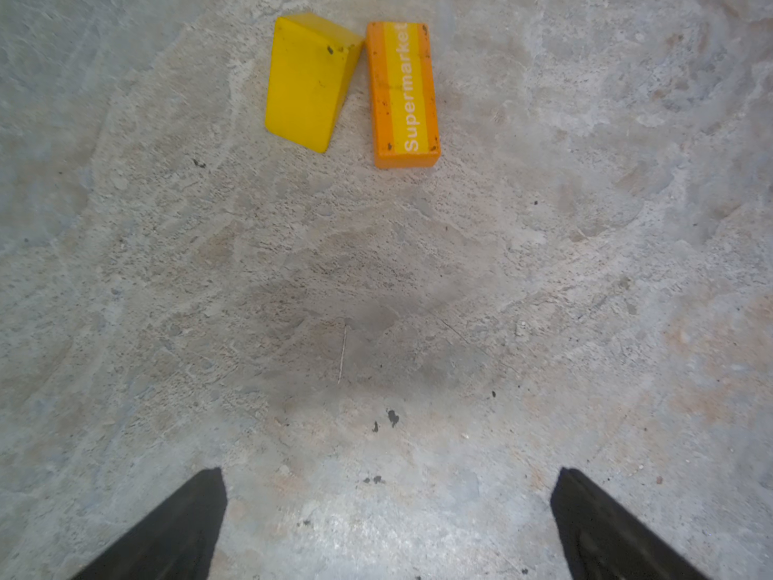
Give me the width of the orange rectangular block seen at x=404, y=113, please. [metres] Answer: around 0.028 metres
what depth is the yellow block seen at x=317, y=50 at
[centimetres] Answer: around 13.8 centimetres
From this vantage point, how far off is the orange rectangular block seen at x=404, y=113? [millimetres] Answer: around 156 millimetres
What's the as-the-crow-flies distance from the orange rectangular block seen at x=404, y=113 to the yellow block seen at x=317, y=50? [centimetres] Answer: around 4.2 centimetres
